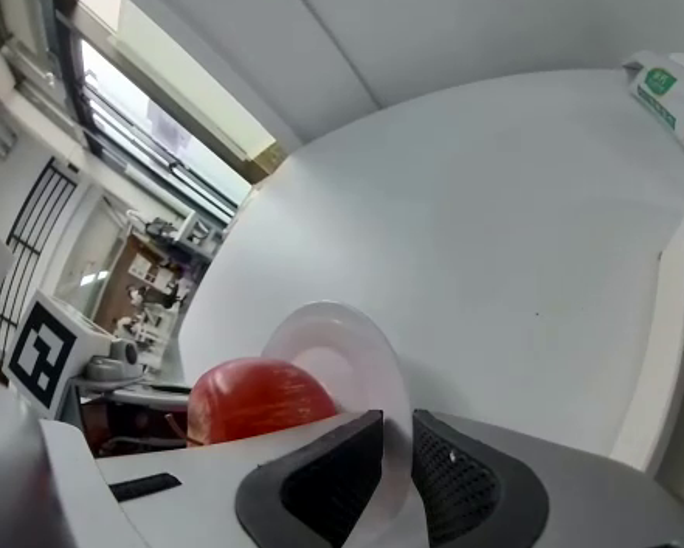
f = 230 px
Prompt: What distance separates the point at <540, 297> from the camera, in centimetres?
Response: 9.2

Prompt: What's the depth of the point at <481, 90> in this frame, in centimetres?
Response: 24.1

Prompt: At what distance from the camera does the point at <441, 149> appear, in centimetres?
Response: 21.6

